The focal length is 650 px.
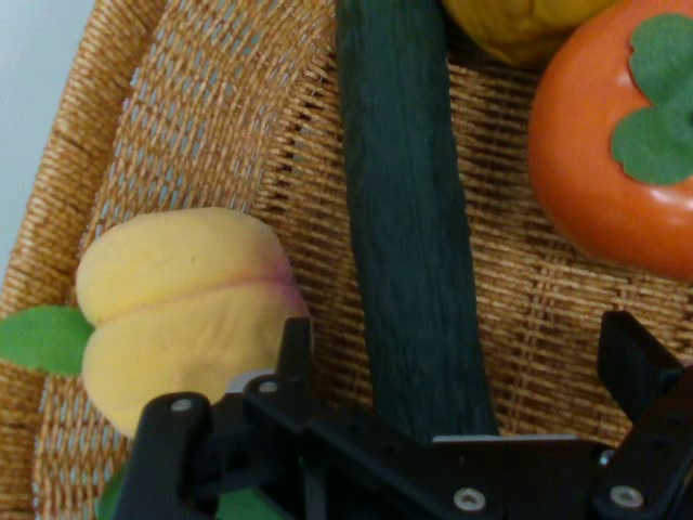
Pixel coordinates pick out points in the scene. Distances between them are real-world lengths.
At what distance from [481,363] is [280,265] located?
74 mm

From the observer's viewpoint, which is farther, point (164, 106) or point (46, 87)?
point (46, 87)

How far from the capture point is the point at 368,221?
8.79 inches

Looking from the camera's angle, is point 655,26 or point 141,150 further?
point 141,150

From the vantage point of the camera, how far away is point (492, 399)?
9.18 inches

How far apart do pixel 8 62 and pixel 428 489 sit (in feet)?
1.054

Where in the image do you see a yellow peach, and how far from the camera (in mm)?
(179, 310), 192 mm

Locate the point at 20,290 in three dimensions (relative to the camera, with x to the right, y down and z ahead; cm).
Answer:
(-10.5, 1.0, 21.2)

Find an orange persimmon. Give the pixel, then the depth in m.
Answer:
(616, 166), 0.174 m

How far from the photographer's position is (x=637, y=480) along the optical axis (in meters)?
0.097

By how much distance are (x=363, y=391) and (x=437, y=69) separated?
120 millimetres

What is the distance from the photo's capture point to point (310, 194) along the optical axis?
0.870 ft

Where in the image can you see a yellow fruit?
(520, 27)

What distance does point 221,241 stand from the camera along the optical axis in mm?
204

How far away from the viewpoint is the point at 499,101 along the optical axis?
25.2cm

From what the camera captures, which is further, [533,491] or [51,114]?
[51,114]

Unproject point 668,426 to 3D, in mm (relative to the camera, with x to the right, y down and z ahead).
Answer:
(55, 29, 113)

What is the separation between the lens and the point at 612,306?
229 millimetres

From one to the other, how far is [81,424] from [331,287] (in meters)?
0.103

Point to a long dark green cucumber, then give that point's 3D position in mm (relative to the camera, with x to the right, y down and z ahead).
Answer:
(409, 237), at (21, -7, 217)

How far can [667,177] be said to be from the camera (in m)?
0.169
